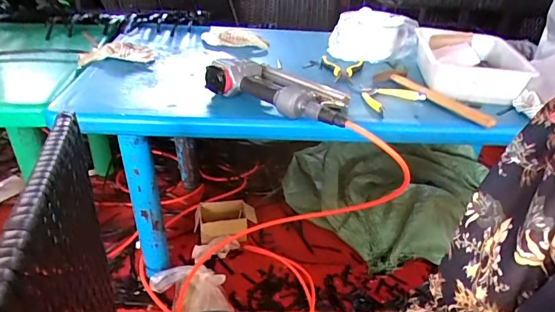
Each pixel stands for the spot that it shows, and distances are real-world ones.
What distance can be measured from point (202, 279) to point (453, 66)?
2.398ft

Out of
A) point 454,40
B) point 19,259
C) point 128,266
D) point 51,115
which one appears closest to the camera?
point 19,259

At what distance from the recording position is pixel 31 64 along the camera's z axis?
41.87 inches

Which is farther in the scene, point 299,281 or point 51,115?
point 299,281

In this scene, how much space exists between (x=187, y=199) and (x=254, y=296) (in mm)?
495

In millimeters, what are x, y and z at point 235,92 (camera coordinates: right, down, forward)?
(-81, -124, 803)

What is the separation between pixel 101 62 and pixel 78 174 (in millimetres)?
617

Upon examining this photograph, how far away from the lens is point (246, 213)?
1254 mm

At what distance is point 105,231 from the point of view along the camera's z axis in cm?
121.3

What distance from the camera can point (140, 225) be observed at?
3.145 ft

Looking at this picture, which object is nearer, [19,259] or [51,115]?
[19,259]

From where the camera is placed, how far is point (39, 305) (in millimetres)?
290

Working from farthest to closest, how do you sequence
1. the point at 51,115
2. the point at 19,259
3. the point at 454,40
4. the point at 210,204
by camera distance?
the point at 210,204
the point at 454,40
the point at 51,115
the point at 19,259

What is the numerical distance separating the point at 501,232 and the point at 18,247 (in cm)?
30.4

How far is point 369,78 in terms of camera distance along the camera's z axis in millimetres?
929

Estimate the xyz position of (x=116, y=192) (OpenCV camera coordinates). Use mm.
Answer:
(-554, 124, 1411)

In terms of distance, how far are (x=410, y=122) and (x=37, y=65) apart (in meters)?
0.93

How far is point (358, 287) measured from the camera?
107.1 centimetres

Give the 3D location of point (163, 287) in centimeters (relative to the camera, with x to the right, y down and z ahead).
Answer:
(-26.5, 30.7, 95.7)

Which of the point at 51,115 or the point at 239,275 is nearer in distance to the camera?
the point at 51,115

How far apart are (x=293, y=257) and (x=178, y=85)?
57.1 centimetres

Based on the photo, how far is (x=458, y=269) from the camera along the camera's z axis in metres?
0.26

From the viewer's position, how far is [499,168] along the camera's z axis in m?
0.25
